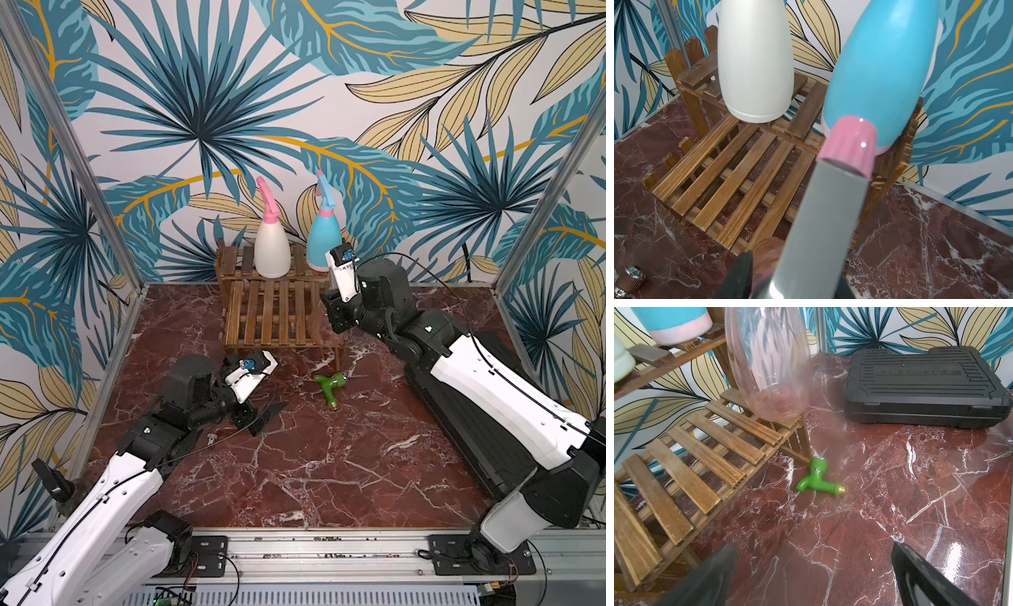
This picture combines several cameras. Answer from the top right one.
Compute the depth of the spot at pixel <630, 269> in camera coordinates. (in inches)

Around 12.6 inches.

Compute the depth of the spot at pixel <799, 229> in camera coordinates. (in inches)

Around 2.2 inches.

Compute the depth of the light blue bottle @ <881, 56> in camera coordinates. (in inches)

Around 6.3 inches.

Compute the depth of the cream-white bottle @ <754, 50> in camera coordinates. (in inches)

Around 7.0 inches.

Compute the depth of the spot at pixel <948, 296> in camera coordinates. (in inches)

Around 16.8 inches.

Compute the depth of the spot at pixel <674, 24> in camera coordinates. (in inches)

Around 21.8 inches.

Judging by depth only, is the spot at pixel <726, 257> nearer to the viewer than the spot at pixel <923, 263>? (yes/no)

Yes.

